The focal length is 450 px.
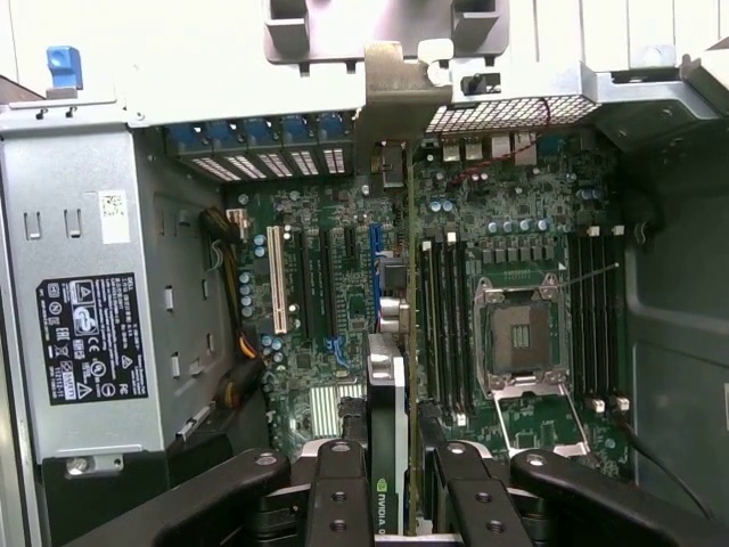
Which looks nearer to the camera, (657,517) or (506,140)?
(657,517)

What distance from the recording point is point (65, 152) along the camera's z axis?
0.220 metres

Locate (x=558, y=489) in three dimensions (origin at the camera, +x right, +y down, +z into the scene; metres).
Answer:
(0.041, 0.044, 0.094)

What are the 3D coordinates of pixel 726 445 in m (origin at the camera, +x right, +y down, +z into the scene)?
(0.231, 0.106, 0.283)

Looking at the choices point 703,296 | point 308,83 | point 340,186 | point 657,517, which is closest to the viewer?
point 657,517

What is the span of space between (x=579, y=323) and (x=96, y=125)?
1.205 feet

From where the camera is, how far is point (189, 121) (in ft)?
0.712

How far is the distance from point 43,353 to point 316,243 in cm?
20.1

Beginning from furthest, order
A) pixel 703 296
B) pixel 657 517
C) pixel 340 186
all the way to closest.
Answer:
pixel 340 186, pixel 703 296, pixel 657 517

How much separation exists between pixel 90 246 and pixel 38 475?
0.402 feet

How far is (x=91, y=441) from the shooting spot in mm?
228

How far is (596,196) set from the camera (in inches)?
14.57

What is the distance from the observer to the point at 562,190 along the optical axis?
370mm

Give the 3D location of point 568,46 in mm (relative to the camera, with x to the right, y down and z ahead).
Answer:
(178, -202, 384)

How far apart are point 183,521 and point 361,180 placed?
313 millimetres

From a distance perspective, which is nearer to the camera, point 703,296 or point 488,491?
point 488,491

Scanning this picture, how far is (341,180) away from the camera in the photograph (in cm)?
36.6

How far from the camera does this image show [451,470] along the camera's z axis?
9.9cm

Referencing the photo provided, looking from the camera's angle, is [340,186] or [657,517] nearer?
[657,517]

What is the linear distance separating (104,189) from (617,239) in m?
0.371

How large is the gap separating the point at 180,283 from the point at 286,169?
113mm

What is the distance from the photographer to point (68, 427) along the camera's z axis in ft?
0.744

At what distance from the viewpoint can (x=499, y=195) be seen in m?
0.369
